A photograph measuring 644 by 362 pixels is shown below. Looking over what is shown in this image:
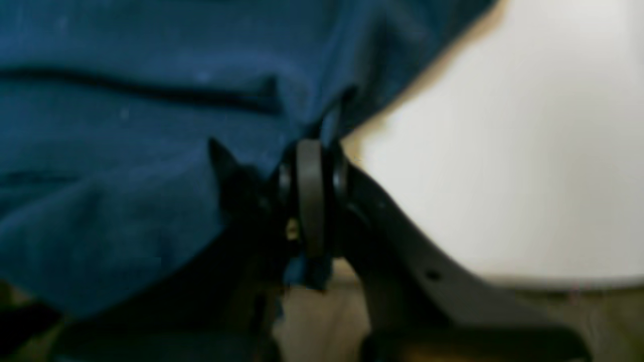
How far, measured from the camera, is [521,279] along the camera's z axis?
5.26 inches

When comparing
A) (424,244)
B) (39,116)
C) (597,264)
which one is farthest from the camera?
(597,264)

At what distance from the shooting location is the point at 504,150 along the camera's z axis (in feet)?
0.39

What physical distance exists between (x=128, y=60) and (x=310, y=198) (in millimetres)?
87

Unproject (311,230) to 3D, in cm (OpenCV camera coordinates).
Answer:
(-0.4, 1.7, 9.4)

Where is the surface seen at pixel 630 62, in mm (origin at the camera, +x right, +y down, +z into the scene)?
(126, -49, 110)

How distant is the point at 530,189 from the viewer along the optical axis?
12.3 cm

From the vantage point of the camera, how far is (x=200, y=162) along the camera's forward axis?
10.8 cm

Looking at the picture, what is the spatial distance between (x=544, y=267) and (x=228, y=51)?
0.17 meters

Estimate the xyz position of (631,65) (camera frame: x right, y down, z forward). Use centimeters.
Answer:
(12.7, -4.8, 11.1)

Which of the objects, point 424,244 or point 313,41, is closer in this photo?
point 424,244

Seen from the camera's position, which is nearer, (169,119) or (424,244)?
(424,244)

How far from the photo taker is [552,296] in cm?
13.6

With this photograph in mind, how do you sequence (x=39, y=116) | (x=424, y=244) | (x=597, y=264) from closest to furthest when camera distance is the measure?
(x=424, y=244) → (x=39, y=116) → (x=597, y=264)

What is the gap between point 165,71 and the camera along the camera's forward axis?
0.345ft

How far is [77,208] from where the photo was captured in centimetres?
10.3

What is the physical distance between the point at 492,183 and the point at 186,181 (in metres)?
0.13

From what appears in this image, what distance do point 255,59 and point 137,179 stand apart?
65 mm

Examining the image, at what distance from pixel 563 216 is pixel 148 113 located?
0.19 metres

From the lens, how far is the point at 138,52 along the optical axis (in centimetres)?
10.4

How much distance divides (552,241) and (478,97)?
0.08m

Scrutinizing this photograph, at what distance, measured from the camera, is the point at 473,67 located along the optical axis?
0.11 m
